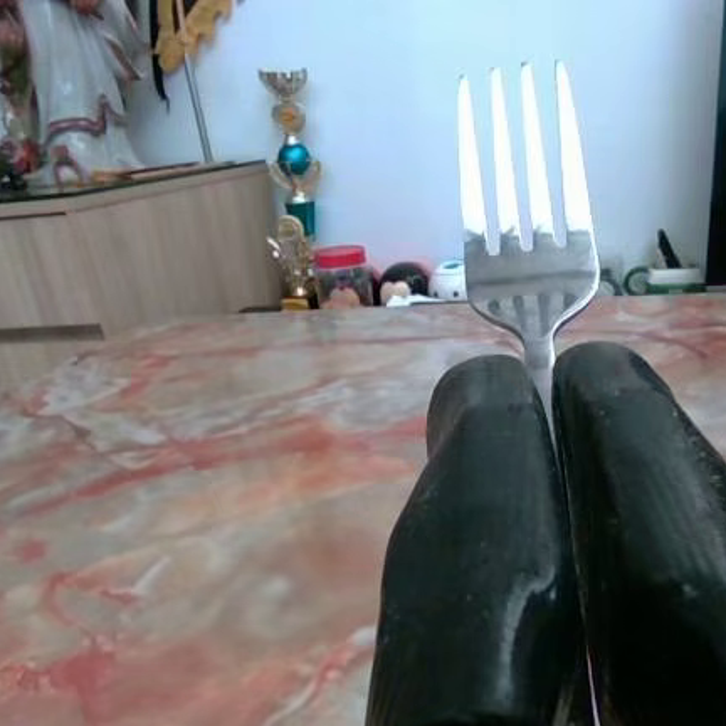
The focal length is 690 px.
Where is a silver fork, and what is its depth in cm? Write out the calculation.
Pixel: (526, 286)
Edges: (464, 248), (591, 235)
Size in pixels = √((591 − 464)² + (248 − 235)²) = 128 px
Actual size ≈ 2.2 cm
Depth = focal length × actual size ÷ size in pixels = 690 × 2.2 ÷ 128 = 11.9 cm
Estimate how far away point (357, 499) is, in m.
0.420
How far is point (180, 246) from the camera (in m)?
1.115
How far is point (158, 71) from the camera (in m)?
1.346
